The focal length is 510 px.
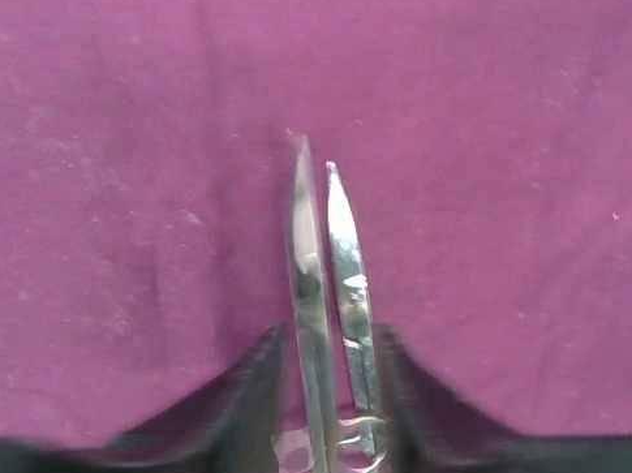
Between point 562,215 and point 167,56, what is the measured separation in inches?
5.54

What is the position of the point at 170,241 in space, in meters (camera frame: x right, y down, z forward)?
(-0.046, 0.002, 0.165)

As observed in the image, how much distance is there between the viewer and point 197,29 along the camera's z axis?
0.15 meters

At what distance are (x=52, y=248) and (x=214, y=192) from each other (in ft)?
0.17

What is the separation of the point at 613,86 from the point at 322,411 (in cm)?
15.5

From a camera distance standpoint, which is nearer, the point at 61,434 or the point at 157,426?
the point at 157,426

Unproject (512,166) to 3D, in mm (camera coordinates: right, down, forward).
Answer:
(67, -24, 169)

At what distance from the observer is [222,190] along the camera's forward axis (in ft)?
0.53

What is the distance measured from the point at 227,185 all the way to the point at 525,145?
0.327 ft

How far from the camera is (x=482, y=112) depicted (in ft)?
0.53

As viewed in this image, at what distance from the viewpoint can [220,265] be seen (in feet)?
0.56

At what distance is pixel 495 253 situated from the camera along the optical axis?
0.18m

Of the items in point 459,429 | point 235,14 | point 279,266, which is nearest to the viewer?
point 459,429

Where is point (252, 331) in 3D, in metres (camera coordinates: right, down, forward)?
(-0.022, 0.033, 0.179)

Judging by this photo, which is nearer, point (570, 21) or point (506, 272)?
point (570, 21)

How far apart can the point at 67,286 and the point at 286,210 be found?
73mm

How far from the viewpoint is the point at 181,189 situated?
0.525 feet

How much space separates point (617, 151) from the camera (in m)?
0.17

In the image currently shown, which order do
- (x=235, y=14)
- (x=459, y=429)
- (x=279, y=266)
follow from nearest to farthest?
(x=459, y=429) → (x=235, y=14) → (x=279, y=266)

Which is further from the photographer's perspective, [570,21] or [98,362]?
[98,362]

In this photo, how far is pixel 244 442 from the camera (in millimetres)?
80

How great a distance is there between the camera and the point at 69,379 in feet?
0.58
